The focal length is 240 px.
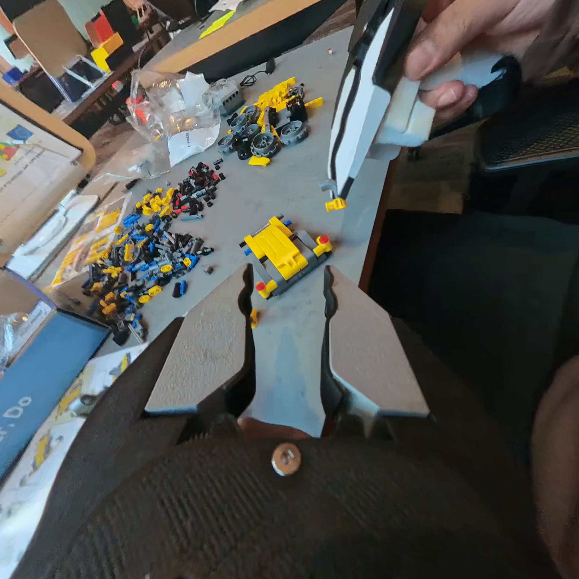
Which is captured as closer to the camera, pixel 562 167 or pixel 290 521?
pixel 290 521

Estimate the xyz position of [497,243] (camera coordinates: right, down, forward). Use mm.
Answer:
(210, -46, 245)

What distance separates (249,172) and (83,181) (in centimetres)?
60.8

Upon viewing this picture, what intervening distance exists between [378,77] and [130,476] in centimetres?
20.6

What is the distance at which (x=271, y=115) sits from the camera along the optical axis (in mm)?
358

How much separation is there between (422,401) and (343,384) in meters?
0.021

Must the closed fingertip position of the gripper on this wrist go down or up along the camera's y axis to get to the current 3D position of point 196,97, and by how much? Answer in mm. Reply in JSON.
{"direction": "up", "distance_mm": 349}

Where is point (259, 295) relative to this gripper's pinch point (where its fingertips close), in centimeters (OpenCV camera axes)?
(-2.7, 2.1, 7.0)

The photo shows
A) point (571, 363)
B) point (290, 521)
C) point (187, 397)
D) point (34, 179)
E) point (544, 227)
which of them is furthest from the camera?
point (34, 179)

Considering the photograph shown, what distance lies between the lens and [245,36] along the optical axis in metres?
0.529

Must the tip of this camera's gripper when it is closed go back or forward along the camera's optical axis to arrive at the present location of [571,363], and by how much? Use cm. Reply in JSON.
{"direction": "forward", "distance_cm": 1.9}

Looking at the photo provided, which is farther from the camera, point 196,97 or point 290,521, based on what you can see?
point 196,97

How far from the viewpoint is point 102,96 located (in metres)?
1.544

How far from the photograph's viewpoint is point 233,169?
36.0 centimetres

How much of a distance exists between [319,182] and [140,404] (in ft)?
0.863

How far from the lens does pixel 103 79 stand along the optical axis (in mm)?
1515

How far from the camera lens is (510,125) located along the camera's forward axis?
0.672 feet

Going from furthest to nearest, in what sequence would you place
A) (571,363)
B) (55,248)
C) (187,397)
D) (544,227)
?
(55,248), (544,227), (571,363), (187,397)

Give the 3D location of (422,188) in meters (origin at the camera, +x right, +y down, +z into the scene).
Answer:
(0.578, -0.442, 1.057)

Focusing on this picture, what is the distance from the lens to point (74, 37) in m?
1.435

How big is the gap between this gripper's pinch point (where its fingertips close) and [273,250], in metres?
0.064

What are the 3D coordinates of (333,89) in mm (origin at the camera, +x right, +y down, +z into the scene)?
(65, -298, 363)

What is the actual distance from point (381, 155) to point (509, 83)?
0.317 ft

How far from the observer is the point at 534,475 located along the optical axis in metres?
0.158

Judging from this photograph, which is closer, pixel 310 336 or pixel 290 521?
pixel 290 521

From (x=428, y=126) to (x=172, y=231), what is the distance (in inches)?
12.48

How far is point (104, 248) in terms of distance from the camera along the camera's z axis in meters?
0.402
